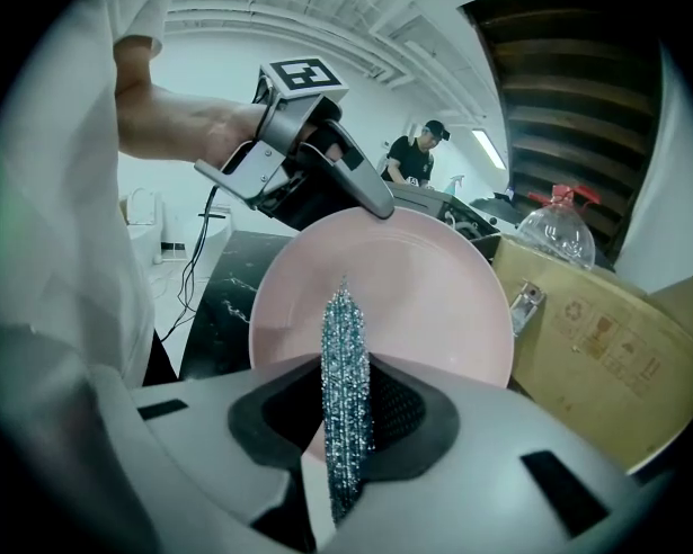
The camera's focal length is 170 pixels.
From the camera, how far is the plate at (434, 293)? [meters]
0.192
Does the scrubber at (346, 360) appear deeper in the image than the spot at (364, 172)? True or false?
False
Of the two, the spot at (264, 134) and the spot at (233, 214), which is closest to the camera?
spot at (264, 134)
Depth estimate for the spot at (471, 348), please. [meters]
0.170
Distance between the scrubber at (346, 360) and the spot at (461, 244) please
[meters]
0.190
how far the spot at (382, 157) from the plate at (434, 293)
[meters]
2.444
